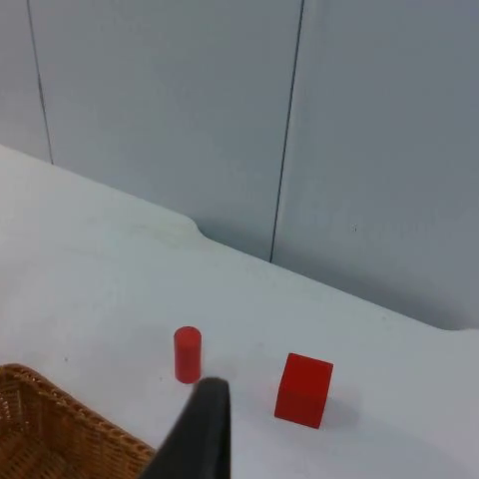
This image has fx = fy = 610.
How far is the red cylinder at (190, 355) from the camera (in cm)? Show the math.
Actual size ≈ 2.6 cm
Edge pixels: (175, 355), (200, 355)
Apparent size = 200 - 175 = 25 px
Distance = focal length * actual size / apparent size = 610 * 2.6 / 25 = 63.4 cm
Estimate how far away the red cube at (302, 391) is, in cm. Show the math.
Actual size ≈ 6.7 cm
Edge pixels: (295, 422), (311, 358)
Apparent size = sqrt((311 - 295)^2 + (422 - 358)^2) = 66 px
Distance = focal length * actual size / apparent size = 610 * 6.7 / 66 = 61.9 cm
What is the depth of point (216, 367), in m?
0.687
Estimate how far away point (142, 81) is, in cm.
82.4
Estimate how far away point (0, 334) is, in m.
0.709
